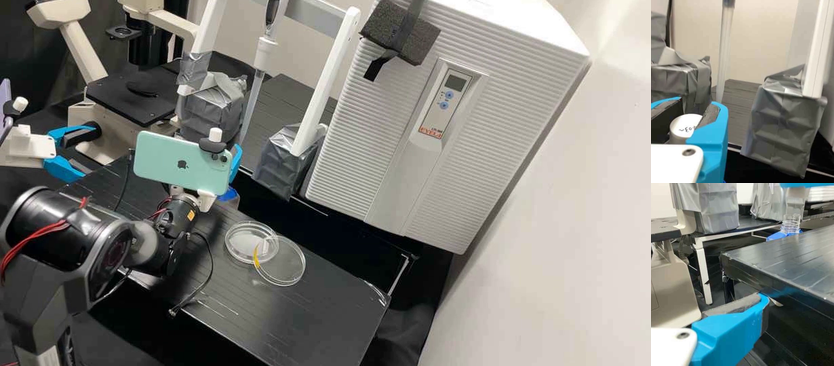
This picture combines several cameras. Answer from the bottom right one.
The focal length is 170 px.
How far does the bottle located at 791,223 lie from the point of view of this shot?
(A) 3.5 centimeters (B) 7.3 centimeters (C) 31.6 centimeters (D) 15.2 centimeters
C
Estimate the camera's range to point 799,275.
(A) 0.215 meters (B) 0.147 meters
B
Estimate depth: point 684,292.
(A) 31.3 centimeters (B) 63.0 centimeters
A
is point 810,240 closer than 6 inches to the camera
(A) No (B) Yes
A
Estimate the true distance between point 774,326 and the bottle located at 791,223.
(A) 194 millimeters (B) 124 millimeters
A
